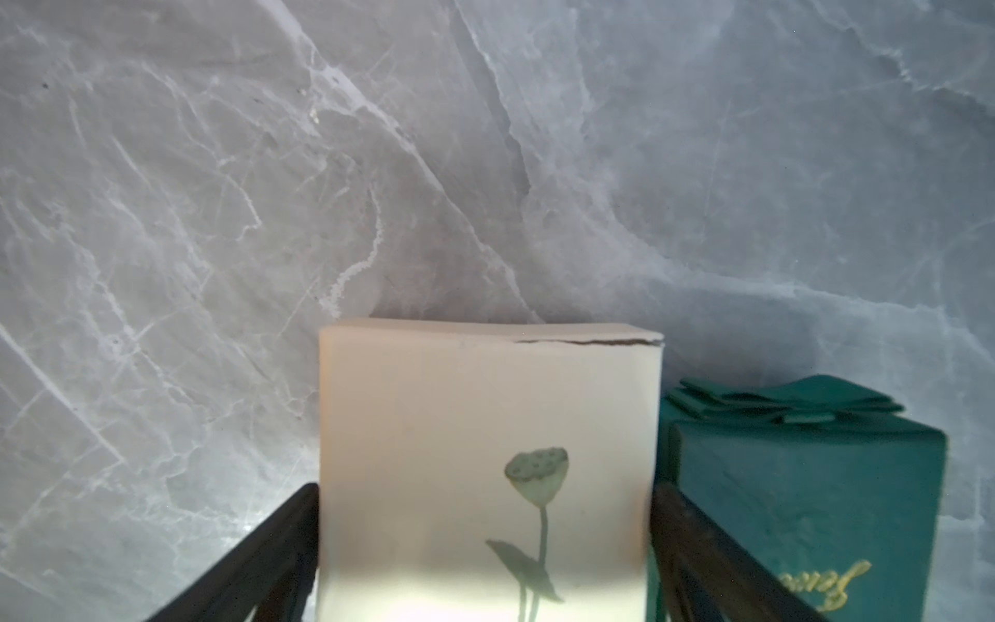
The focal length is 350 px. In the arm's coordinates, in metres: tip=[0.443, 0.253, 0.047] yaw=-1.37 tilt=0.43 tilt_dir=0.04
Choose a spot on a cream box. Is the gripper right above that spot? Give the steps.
Cream box: at (484, 404)
Spot straight below the gripper: (489, 502)
Gap right in the image ≈ -0.001 m
Gap up in the image ≈ 0.028 m
Image right, in the arm's axes = (cos(yaw), sin(yaw)) = (cos(-1.37), sin(-1.37)) = (0.199, -0.980)
Image up, in the arm's axes = (-sin(yaw), cos(yaw)) = (0.980, 0.199)
Move = gap right × image right + gap up × image up = -0.001 × (0.199, -0.980) + 0.028 × (0.980, 0.199) = (0.027, 0.007) m
New position = tip + move = (0.443, 0.253) + (0.027, 0.007) = (0.470, 0.260) m
Distance to move = √(0.027² + 0.007²) = 0.028 m
Lined up (within 0.02 m)? 0.028 ≥ 0.02, so no
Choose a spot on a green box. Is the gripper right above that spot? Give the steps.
Green box: at (807, 484)
Spot straight below the gripper: (489, 502)
Gap right in the image ≈ 0.089 m
Gap up in the image ≈ 0.004 m
Image right, in the arm's axes = (cos(yaw), sin(yaw)) = (cos(-1.37), sin(-1.37)) = (0.199, -0.980)
Image up, in the arm's axes = (-sin(yaw), cos(yaw)) = (0.980, 0.199)
Move = gap right × image right + gap up × image up = 0.089 × (0.199, -0.980) + 0.004 × (0.980, 0.199) = (0.022, -0.086) m
New position = tip + move = (0.443, 0.253) + (0.022, -0.086) = (0.465, 0.167) m
Distance to move = √(0.022² + (-0.086)²) = 0.089 m
Lined up (within 0.02 m)? 0.089 ≥ 0.02, so no
